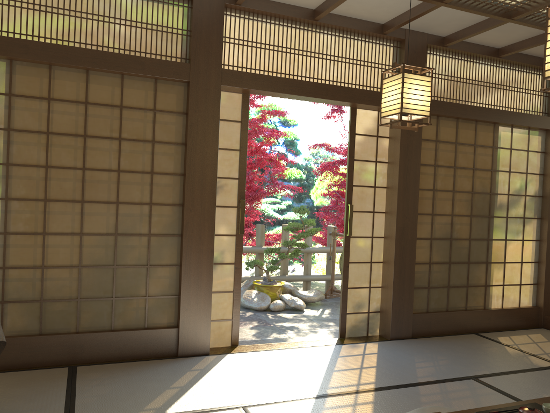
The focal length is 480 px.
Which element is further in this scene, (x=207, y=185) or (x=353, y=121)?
(x=353, y=121)

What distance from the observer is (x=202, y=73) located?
3.85m

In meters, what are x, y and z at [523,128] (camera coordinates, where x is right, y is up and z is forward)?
(2.76, 0.87, 5.29)

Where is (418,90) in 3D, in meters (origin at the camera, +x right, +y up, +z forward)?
(0.87, 0.70, 2.88)

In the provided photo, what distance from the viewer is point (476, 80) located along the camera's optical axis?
16.4 feet

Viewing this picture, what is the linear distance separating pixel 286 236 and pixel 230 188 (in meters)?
3.13

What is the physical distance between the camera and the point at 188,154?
3.83m

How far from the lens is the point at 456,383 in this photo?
3.55 meters

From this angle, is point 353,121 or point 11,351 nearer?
point 11,351

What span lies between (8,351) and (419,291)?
12.1 ft

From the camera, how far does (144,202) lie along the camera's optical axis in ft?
12.5

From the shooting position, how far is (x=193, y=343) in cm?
390

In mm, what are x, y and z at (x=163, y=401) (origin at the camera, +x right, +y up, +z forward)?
(-707, -1233, 3009)

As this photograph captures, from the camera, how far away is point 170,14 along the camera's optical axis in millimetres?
3829

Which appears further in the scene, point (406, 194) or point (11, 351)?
point (406, 194)

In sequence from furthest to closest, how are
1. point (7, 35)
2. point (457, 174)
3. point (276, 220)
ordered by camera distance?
point (276, 220), point (457, 174), point (7, 35)

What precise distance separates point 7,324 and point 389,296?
10.8 feet

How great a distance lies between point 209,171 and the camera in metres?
3.90

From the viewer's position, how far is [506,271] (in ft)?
17.3

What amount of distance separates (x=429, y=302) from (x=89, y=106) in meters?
3.70

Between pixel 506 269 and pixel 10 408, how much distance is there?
482cm

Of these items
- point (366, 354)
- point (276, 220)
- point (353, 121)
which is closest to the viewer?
point (366, 354)

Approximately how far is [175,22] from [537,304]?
487cm
